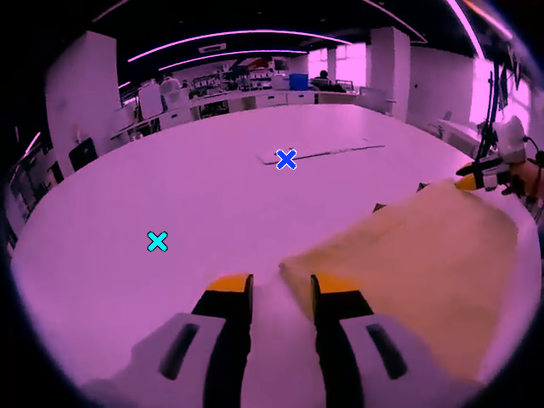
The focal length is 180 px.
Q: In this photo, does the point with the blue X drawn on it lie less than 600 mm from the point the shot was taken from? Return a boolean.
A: true
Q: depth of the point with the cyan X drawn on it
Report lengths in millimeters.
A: In camera coordinates, the point with the cyan X drawn on it has a depth of 158 mm.
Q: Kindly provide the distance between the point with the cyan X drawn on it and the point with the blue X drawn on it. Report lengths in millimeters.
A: The Euclidean distance from the point with the cyan X drawn on it to the point with the blue X drawn on it measures 227 mm.
